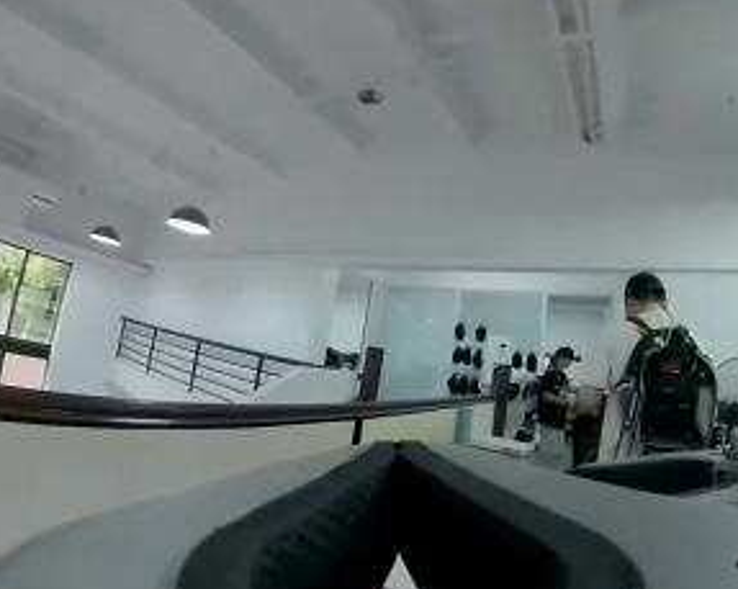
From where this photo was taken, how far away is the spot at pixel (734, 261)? 93.3 in.
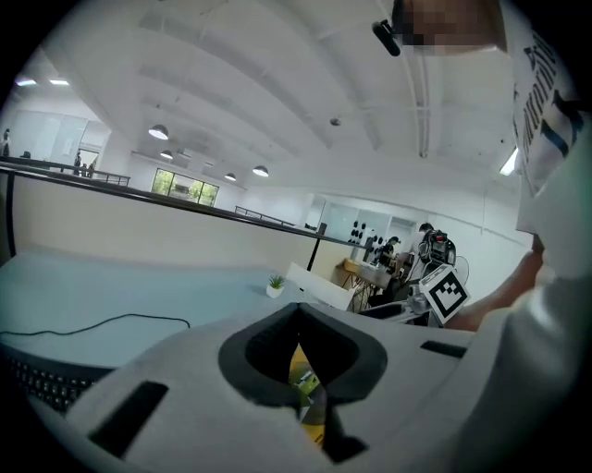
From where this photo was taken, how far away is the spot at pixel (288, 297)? 22.1 in.
